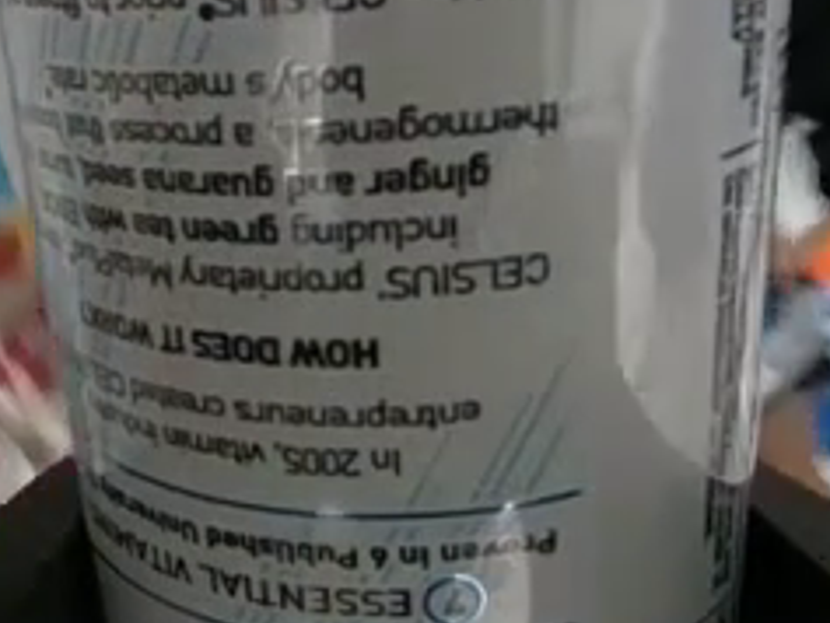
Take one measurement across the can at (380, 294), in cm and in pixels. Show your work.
True size: about 4.7 cm
Edge pixels: (50, 294), (761, 294)
Apparent size = 761 - 50 = 711 px
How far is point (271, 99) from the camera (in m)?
0.061
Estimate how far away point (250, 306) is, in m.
0.066
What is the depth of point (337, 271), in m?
0.064
